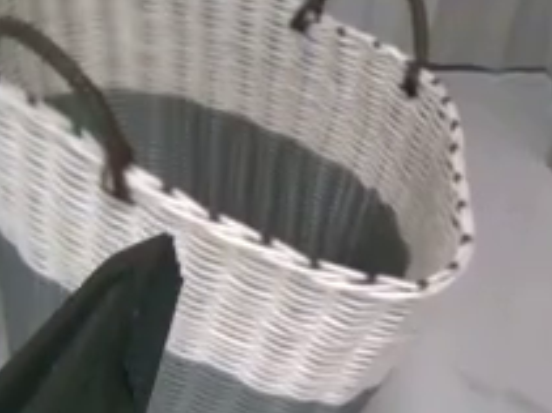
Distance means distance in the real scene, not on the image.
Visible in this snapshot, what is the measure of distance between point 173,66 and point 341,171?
20.6 centimetres

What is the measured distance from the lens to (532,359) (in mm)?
1102

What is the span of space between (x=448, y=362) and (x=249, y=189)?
35.9 cm

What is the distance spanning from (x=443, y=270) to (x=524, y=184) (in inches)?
36.63

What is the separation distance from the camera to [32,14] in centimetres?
84.1

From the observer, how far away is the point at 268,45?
872mm

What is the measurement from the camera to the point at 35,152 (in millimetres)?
602

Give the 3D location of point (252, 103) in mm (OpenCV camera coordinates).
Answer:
(-20, -106, 913)

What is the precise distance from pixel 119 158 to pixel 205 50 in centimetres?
38.4

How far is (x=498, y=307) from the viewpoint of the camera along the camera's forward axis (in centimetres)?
117.5

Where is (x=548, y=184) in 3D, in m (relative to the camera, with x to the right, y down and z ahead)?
(0.481, -0.042, 1.449)

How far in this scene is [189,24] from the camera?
2.943 feet

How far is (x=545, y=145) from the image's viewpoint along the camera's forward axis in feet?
5.117

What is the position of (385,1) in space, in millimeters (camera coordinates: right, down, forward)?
(209, -380, 1596)

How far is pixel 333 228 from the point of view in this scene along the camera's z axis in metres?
0.908

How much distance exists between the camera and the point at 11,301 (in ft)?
2.389
